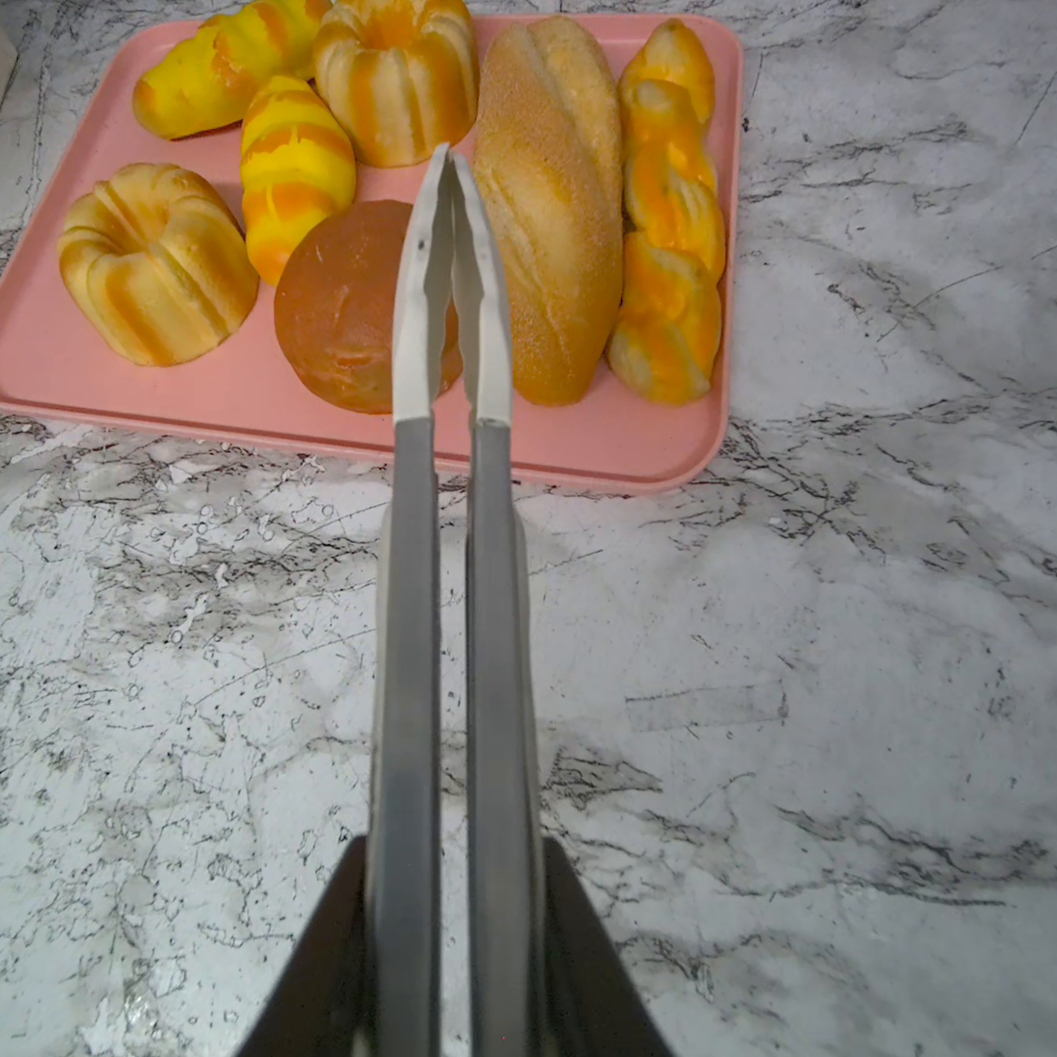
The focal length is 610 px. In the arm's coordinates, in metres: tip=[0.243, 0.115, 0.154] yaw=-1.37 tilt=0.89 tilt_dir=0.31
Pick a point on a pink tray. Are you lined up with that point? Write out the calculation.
Pink tray: at (40, 366)
Going straight down, the gripper lands at: (453, 875)
Error right in the picture: about -0.237 m
Error up in the picture: about 0.214 m
Picture right, in the arm's axes = (cos(yaw), sin(yaw)) = (cos(-1.37), sin(-1.37)) = (0.199, -0.980)
Picture up, in the arm's axes = (-sin(yaw), cos(yaw)) = (0.980, 0.199)
Move = error right * picture right + error up * picture up = -0.237 * (0.199, -0.980) + 0.214 * (0.980, 0.199) = (0.163, 0.275) m
New position = tip + move = (0.243, 0.115) + (0.163, 0.275) = (0.406, 0.390) m
Distance to move = sqrt(0.163^2 + 0.275^2) = 0.320 m
Lined up (within 0.02 m)? 0.320 >= 0.02, so no
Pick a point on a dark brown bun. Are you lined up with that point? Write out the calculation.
Dark brown bun: at (337, 282)
Going straight down, the gripper lands at: (453, 875)
Error right in the picture: about -0.059 m
Error up in the picture: about 0.199 m
Picture right, in the arm's axes = (cos(yaw), sin(yaw)) = (cos(-1.37), sin(-1.37)) = (0.199, -0.980)
Picture up, in the arm's axes = (-sin(yaw), cos(yaw)) = (0.980, 0.199)
Move = error right * picture right + error up * picture up = -0.059 * (0.199, -0.980) + 0.199 * (0.980, 0.199) = (0.183, 0.097) m
New position = tip + move = (0.243, 0.115) + (0.183, 0.097) = (0.426, 0.212) m
Distance to move = sqrt(0.183^2 + 0.097^2) = 0.207 m
Lined up (within 0.02 m)? 0.207 >= 0.02, so no
